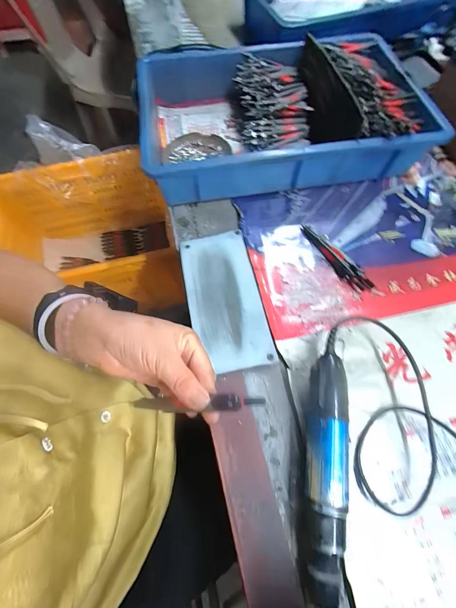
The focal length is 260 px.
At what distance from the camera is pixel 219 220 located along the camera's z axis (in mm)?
411

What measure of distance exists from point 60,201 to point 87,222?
106 mm

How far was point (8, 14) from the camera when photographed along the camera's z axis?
1.704 m

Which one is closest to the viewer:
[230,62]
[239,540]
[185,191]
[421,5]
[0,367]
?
[0,367]

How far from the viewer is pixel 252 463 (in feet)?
0.919

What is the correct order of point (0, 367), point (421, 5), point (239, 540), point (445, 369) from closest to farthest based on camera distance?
point (0, 367)
point (239, 540)
point (445, 369)
point (421, 5)

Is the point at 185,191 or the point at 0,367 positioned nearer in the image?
the point at 0,367

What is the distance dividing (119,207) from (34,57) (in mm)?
1997

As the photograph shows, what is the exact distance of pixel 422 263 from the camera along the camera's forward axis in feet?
1.240

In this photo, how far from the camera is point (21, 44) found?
1.832 metres

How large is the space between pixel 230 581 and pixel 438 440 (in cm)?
74.5

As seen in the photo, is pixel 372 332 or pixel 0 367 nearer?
pixel 0 367

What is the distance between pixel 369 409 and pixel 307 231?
251mm

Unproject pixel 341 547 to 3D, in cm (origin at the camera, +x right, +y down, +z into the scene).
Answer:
(9.7, 20.9, 22.5)

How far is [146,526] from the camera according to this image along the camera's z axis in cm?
32.1

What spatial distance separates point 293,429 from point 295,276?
0.193m

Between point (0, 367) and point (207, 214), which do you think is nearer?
point (0, 367)

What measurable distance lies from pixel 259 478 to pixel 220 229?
327 mm

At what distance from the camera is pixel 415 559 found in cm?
24.7

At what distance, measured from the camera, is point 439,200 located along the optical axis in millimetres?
424

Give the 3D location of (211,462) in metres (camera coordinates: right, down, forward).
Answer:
(-0.027, 0.262, 0.436)

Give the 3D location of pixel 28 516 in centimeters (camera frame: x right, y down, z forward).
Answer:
(-13.9, 14.8, 18.3)

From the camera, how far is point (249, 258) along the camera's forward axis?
373 mm
